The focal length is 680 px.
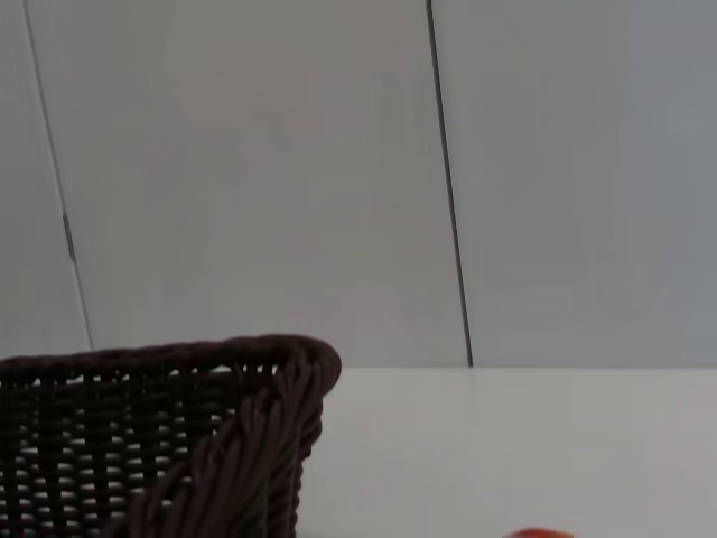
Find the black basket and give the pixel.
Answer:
(168, 438)

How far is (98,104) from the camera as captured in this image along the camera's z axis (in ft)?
2.224

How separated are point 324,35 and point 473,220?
0.679 ft

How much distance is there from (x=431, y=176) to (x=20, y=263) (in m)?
0.468

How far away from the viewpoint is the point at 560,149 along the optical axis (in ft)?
1.831

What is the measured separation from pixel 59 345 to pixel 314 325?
0.305 metres

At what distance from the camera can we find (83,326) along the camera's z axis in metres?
0.751

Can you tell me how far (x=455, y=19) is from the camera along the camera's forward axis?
557mm

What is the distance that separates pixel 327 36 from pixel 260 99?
0.086 meters

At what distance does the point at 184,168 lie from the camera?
0.670m

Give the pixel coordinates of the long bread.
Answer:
(541, 534)

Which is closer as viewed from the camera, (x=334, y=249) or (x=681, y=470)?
(x=681, y=470)

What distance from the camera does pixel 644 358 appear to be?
58.7 cm

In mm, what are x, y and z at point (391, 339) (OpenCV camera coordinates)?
(25, 66, 656)

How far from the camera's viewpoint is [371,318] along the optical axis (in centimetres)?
65.5

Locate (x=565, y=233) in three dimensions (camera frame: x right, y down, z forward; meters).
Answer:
(0.168, -0.031, 0.576)

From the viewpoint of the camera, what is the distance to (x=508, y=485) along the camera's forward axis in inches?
18.22

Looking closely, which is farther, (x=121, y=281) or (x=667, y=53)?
(x=121, y=281)
